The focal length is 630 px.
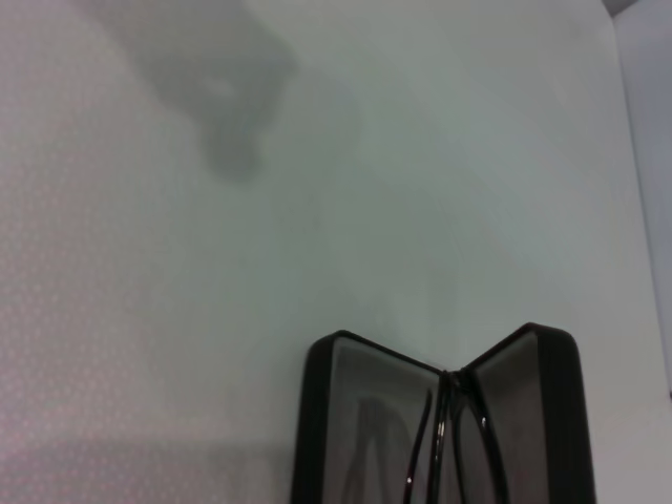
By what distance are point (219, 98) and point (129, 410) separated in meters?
0.118

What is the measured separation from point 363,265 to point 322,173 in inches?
1.63

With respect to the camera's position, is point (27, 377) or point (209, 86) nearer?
point (27, 377)

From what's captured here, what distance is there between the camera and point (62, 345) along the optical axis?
0.561 feet

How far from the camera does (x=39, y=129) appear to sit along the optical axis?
0.187 m

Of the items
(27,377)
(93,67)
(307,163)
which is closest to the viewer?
(27,377)

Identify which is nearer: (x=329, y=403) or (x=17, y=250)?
(x=17, y=250)

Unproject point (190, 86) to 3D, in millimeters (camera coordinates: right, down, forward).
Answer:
(-55, -60, 230)

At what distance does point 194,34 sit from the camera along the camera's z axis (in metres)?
0.239

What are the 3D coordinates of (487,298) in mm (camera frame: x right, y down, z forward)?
(72, 23, 318)

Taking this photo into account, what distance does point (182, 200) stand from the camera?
0.698ft

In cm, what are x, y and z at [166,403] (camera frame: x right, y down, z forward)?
(-5.2, 4.4, 18.7)

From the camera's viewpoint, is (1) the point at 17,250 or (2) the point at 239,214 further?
(2) the point at 239,214

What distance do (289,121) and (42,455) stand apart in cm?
15.2

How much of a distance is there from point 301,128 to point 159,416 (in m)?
0.129

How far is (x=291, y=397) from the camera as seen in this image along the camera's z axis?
216mm

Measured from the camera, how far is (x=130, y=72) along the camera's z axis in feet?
0.704

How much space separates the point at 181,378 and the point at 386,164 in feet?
0.475

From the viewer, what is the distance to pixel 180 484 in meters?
0.182

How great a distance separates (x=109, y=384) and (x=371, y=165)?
0.152 m

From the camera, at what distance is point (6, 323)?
16.5 cm

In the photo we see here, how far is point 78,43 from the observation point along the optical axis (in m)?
0.204

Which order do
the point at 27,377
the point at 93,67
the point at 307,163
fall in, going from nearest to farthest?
the point at 27,377
the point at 93,67
the point at 307,163
